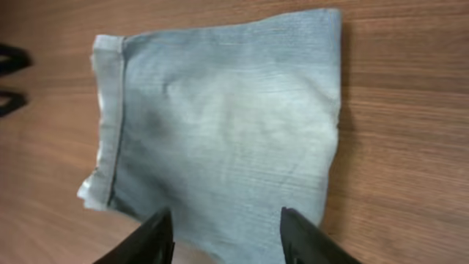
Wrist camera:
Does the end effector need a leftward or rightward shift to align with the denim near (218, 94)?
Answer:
Left, as far as I can tell.
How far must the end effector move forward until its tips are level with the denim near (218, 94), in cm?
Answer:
15.9 centimetres along the approach axis.
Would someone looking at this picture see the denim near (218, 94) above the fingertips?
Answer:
Yes.
